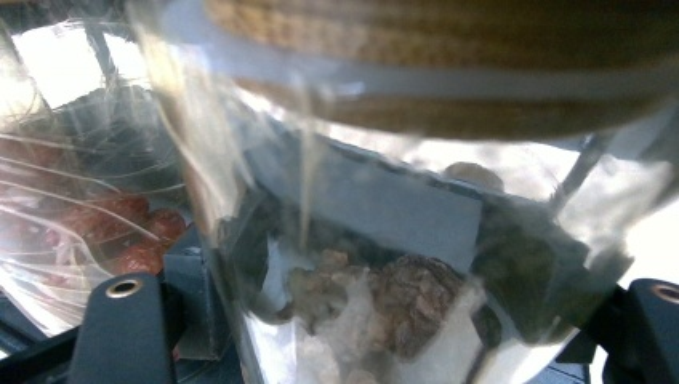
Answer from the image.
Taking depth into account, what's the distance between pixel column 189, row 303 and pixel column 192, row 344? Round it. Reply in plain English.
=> It's about 1 cm.
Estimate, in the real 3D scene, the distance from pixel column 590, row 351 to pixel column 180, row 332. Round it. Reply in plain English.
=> 8 cm
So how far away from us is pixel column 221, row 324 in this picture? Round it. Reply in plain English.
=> About 7 cm.
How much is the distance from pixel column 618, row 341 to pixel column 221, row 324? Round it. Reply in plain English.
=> The distance is about 8 cm.
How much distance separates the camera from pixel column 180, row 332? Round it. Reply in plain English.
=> The camera is 7 cm from pixel column 180, row 332.
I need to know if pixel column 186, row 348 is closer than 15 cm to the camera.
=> Yes.
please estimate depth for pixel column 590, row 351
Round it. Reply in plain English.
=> I'd estimate 7 cm.
